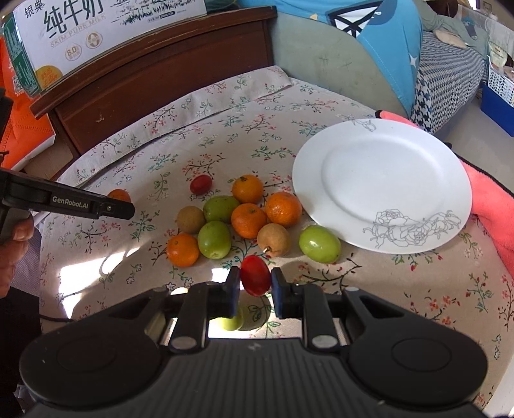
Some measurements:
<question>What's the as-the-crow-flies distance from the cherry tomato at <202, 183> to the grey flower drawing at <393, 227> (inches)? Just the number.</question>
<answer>7.9</answer>
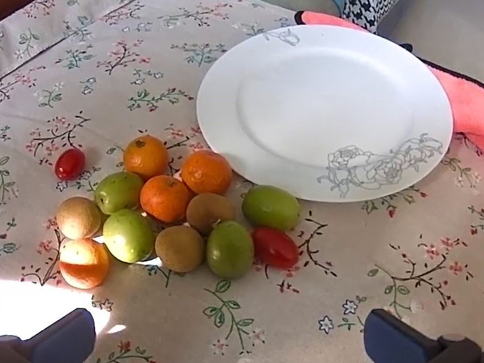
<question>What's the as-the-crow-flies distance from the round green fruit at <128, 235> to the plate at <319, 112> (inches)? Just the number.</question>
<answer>7.2</answer>
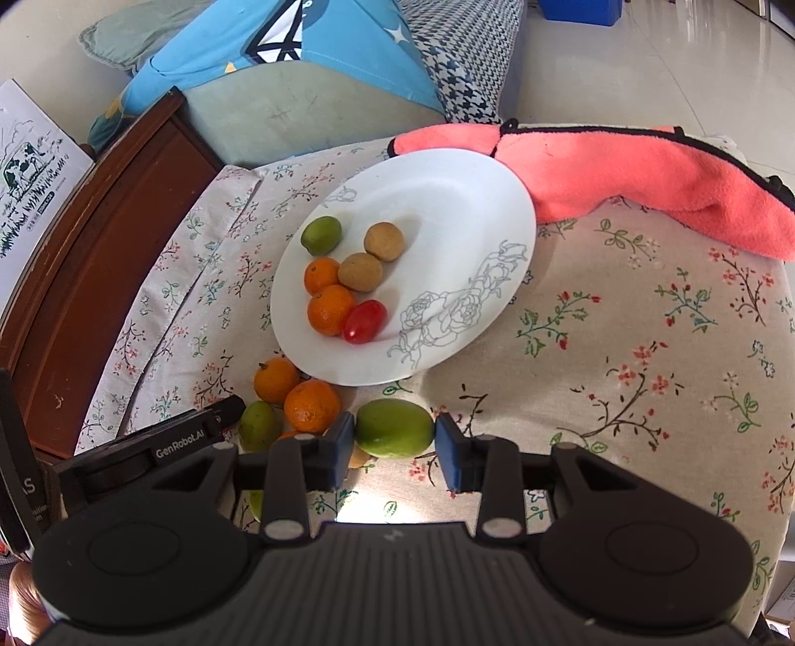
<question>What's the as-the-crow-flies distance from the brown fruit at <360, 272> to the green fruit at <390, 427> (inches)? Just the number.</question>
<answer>5.2</answer>
